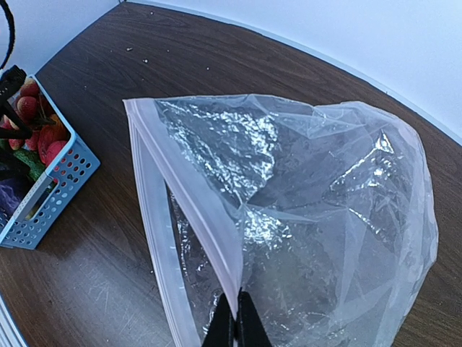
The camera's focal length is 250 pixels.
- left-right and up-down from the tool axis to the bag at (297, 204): Right by 7.2 cm, down by 6.1 cm
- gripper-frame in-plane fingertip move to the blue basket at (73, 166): Left by 22.4 cm, down by 2.1 cm
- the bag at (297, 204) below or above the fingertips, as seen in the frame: Above
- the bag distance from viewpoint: 28.2 cm
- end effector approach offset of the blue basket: 20.2 cm
